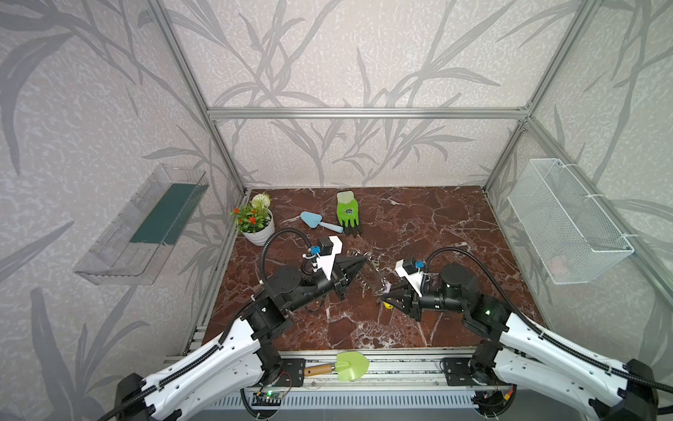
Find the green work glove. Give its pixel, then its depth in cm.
(347, 208), 113.8 cm
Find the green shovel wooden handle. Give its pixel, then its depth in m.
(348, 366), 0.751 m
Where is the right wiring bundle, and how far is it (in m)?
(490, 403), 0.736 m
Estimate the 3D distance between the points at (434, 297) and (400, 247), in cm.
42.6
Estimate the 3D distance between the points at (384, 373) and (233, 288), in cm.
58.0
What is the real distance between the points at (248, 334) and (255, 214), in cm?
51.2
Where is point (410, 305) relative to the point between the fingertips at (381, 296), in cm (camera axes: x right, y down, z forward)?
6.5, 0.6, -5.0
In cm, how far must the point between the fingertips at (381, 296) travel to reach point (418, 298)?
10.9
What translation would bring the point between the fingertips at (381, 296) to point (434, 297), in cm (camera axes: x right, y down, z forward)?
11.7, -1.8, -6.3
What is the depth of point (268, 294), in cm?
48.5
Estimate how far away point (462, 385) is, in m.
0.729
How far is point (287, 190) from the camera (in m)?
1.232
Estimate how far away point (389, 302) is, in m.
0.653
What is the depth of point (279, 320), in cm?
52.4
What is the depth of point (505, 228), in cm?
114.0
